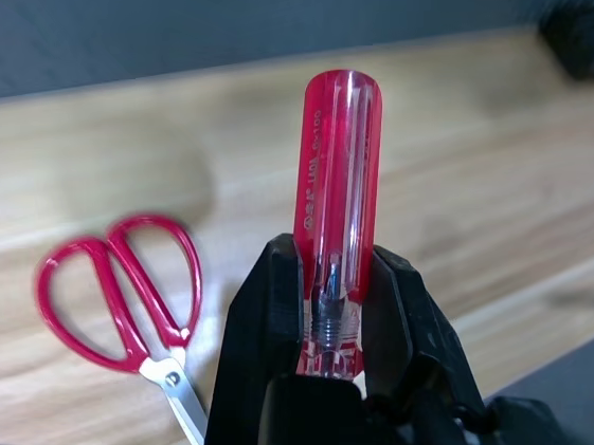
Where along the depth axis is the point at (413, 40), counting from the camera, in cm? Tell me briefly.
Answer:
Close to 39.6 cm.
dist the point at (209, 72) to the point at (543, 134), in cm? Tell me briefly.
Answer:
I get 30.5 cm.
Give me the depth of the point at (214, 331). Answer in cm. Tell me briefly.
Answer:
Roughly 25.9 cm from the viewpoint.
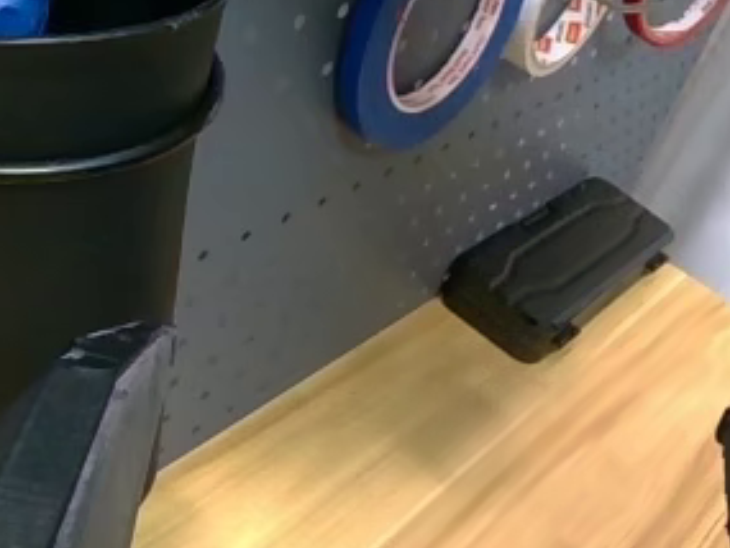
Where along the depth axis is the blue tape roll located at (421, 3), counting from the camera, in cm? Tell me briefly.
Answer:
Close to 41.1 cm.
dist the blue tape roll located at (421, 3) to the point at (551, 303), in cm? Tell me briefly.
Answer:
I get 28.0 cm.
Give me the depth of the point at (551, 124). Answer in cm. Tell me briefly.
Answer:
Roughly 63.3 cm from the viewpoint.
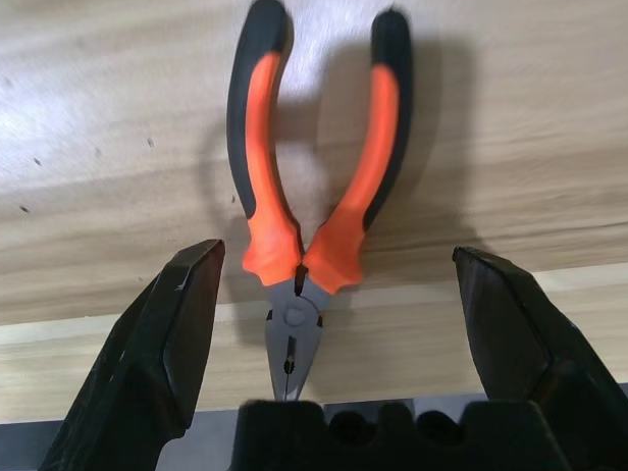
Where along the depth axis is the pliers located at (295, 247), counting from the camera, in cm? Tell me briefly.
Answer:
Close to 14.8 cm.
dist the pliers located at (295, 247) to the point at (345, 168), in cm? Tell me briefly.
Answer:
I get 3.6 cm.
Give me the depth of the point at (345, 168). Answer in cm. Tell me briefly.
Answer:
Roughly 15.6 cm from the viewpoint.
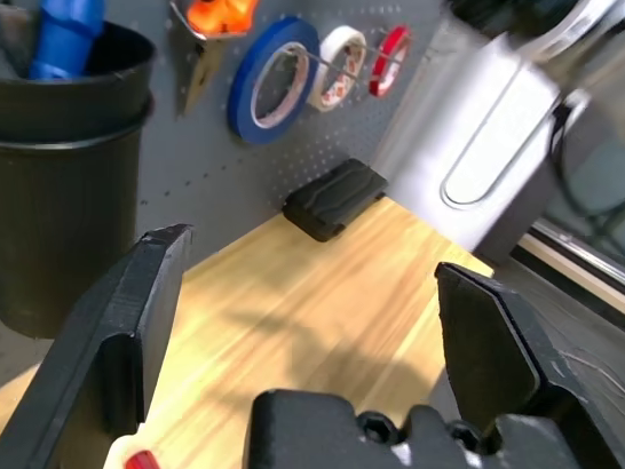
Where along the depth axis is the point at (137, 366), counting from the camera, in cm? Tell me briefly.
Answer:
Close to 8.0 cm.
dist the black block located at (332, 196) to the point at (538, 356), in cm? Tell me briefly.
Answer:
I get 59.1 cm.
Give me the depth of the point at (537, 381). Answer in cm. Tell me briefly.
Answer:
Roughly 8.4 cm from the viewpoint.
